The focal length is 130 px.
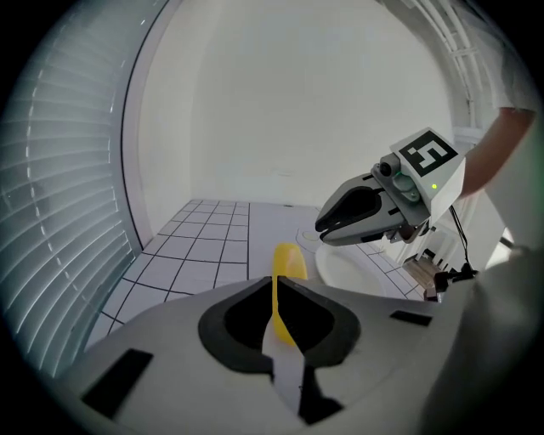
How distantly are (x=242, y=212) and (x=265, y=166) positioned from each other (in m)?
0.190

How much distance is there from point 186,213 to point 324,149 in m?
0.536

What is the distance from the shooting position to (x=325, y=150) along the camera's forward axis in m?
0.455

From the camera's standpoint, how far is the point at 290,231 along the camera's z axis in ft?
1.108

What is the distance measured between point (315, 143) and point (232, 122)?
310 millimetres

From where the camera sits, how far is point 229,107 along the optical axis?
1.106 ft

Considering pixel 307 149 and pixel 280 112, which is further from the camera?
pixel 307 149

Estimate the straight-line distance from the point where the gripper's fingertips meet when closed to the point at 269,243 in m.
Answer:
0.170

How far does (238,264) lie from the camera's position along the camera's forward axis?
210 millimetres

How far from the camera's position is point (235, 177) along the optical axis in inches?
17.56

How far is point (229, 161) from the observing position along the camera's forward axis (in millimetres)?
417

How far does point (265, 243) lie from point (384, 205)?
0.225 metres

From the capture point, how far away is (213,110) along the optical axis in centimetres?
33.1

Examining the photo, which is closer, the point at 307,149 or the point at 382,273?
the point at 382,273

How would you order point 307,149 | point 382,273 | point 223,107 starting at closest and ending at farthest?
point 382,273 → point 223,107 → point 307,149

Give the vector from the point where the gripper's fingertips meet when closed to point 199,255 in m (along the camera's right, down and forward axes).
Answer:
(-0.143, 0.018, 0.100)

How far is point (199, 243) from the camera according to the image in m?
0.238

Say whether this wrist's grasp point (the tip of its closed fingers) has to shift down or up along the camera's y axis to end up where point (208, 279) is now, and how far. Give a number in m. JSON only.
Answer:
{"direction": "down", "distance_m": 0.041}

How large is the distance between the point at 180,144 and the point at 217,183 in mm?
181

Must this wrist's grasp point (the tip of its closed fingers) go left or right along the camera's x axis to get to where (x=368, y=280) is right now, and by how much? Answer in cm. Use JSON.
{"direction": "right", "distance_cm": 17.4}

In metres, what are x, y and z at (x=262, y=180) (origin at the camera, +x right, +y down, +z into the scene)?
(-0.042, -0.135, 0.468)

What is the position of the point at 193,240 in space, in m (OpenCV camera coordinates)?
(-0.167, 0.051, 0.240)

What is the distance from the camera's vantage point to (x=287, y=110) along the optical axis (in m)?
0.373

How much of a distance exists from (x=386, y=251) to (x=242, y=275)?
39.5 centimetres

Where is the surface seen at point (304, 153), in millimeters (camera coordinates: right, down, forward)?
(119, -239, 449)

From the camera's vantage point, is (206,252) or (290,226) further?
(290,226)

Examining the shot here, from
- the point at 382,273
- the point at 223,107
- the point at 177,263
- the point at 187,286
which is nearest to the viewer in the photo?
the point at 187,286
